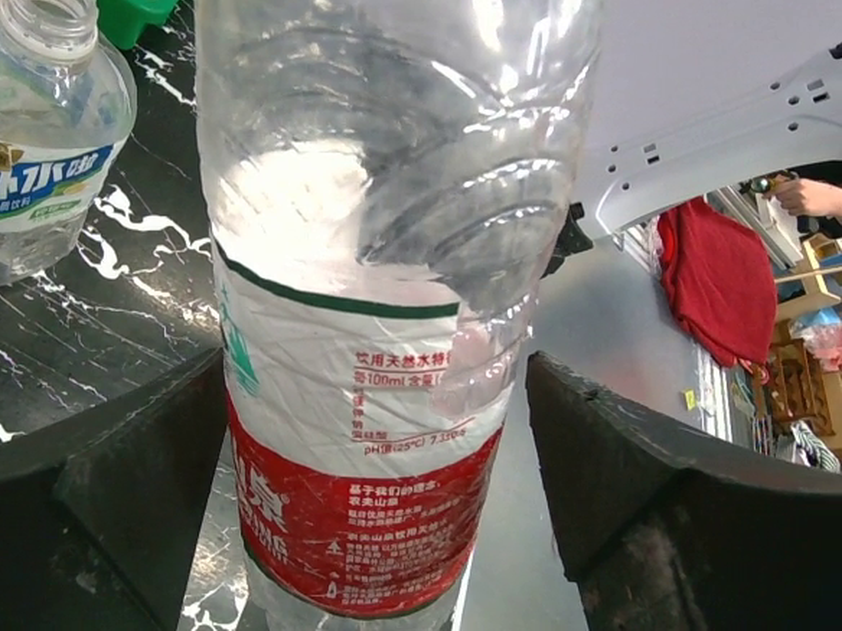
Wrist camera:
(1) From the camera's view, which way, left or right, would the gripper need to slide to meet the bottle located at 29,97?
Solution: Left
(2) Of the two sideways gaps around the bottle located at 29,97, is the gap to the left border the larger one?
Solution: No
